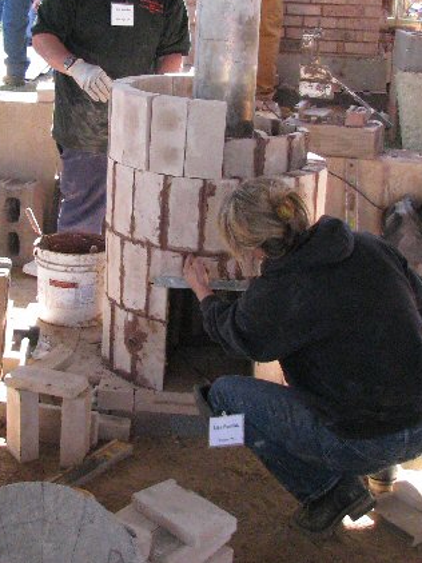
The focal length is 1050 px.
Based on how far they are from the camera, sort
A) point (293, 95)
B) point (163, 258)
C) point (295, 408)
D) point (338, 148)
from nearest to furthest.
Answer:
1. point (295, 408)
2. point (163, 258)
3. point (338, 148)
4. point (293, 95)

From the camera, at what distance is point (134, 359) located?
176 inches

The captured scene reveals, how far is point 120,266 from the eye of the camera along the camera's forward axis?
4408 millimetres

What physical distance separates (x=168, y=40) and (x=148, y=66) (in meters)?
0.16

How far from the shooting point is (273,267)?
10.9 ft

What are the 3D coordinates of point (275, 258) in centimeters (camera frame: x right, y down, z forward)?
(20, -7, 331)

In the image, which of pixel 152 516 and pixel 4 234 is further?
pixel 4 234

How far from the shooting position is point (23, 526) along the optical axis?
2.38 metres

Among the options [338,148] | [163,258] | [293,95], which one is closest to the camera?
[163,258]

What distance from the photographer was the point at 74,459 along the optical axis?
4070 mm

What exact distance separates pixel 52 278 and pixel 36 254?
0.60ft

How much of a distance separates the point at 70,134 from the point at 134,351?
1340 millimetres

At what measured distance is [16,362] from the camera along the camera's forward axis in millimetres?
4694

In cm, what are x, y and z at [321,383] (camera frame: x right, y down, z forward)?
(36, 33, 351)

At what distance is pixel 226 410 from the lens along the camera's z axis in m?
3.79

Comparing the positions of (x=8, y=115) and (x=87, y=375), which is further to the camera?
(x=8, y=115)

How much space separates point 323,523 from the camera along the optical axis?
367cm

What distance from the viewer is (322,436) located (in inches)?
140

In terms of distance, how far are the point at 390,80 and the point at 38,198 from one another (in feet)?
9.64

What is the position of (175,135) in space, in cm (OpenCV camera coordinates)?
(-14, -57, 404)

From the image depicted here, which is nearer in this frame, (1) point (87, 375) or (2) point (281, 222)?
(2) point (281, 222)

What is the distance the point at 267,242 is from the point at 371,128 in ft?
11.3

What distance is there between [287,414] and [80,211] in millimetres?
2269
